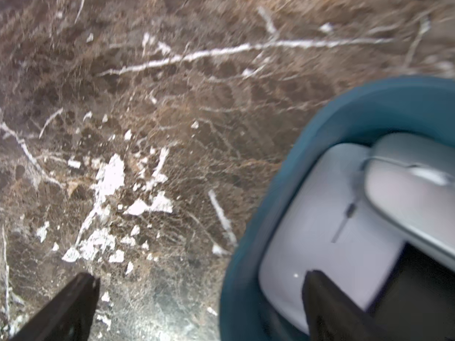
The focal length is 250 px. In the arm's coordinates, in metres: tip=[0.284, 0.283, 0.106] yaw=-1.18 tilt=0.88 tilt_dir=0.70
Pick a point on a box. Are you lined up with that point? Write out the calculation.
Box: pixel (418, 96)
Spot straight below the gripper: (221, 278)
Error right in the image ≈ 0.101 m
Error up in the image ≈ 0.079 m
Image right, in the arm's axes = (cos(yaw), sin(yaw)) = (cos(-1.18), sin(-1.18)) = (0.381, -0.925)
Image up, in the arm's axes = (-sin(yaw), cos(yaw)) = (0.925, 0.381)
Move = error right * image right + error up * image up = 0.101 * (0.381, -0.925) + 0.079 * (0.925, 0.381) = (0.112, -0.063) m
Goal = tip + move = (0.284, 0.283) + (0.112, -0.063) = (0.396, 0.220) m
Distance to move = sqrt(0.112^2 + (-0.063)^2) = 0.129 m
Lined up (within 0.02 m)? 0.129 >= 0.02, so no
